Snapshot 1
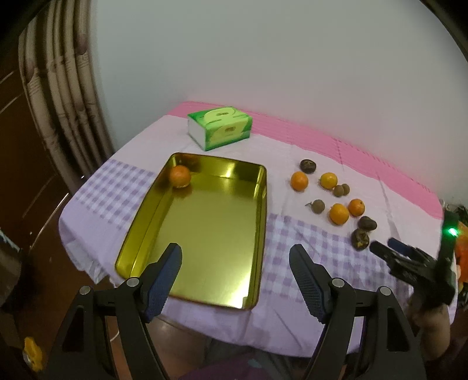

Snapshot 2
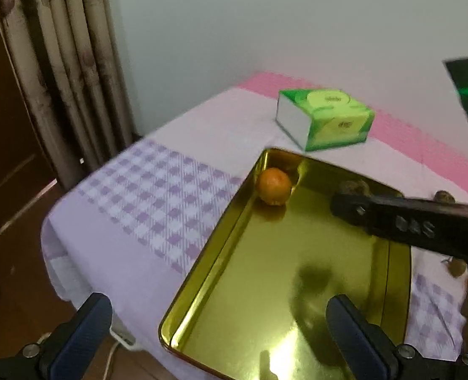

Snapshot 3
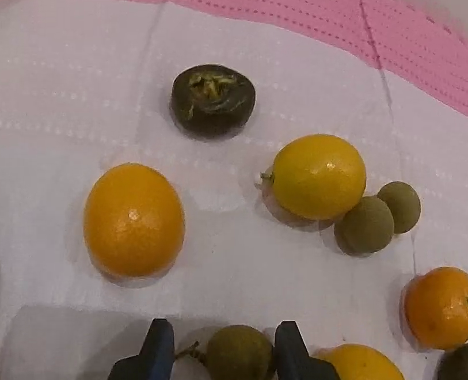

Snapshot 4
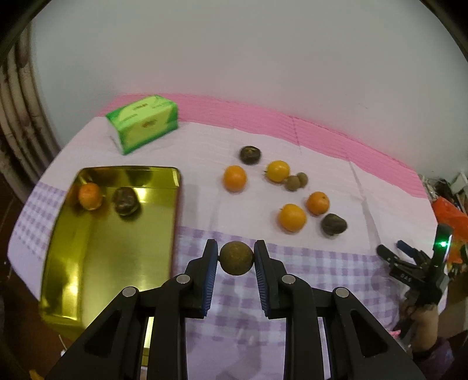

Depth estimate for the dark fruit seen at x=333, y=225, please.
0.241 m.
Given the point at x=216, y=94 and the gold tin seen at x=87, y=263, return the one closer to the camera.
The gold tin seen at x=87, y=263.
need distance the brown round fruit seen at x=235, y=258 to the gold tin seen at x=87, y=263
0.216 m.
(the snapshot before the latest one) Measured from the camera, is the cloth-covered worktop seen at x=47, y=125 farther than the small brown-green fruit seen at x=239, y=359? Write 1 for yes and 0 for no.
1
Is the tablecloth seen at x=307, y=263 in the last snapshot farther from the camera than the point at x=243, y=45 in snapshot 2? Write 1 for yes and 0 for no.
0
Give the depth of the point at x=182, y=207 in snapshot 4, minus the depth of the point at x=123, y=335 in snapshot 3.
0.131 m.
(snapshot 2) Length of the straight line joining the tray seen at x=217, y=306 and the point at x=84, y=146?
1.020 m.
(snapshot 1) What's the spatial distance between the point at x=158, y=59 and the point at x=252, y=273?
0.777 m.
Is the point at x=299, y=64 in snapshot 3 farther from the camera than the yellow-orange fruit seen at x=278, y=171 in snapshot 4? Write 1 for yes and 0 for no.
0
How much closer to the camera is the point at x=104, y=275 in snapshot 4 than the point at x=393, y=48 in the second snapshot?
0.239 m.
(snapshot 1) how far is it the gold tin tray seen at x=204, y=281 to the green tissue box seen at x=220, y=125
0.314 m.
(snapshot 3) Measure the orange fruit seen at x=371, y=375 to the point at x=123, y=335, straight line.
0.091 m.
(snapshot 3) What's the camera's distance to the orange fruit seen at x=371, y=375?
0.103 m.
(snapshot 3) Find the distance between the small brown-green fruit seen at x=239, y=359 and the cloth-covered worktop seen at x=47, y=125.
0.136 m.
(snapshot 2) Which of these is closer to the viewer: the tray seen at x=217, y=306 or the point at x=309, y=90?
The tray seen at x=217, y=306.
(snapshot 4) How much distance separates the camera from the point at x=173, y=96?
0.456 m.
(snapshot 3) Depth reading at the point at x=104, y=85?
0.171 m.
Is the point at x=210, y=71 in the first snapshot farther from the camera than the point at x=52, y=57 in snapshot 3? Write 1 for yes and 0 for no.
1
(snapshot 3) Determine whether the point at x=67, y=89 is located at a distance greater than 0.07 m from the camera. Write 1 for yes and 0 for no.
1
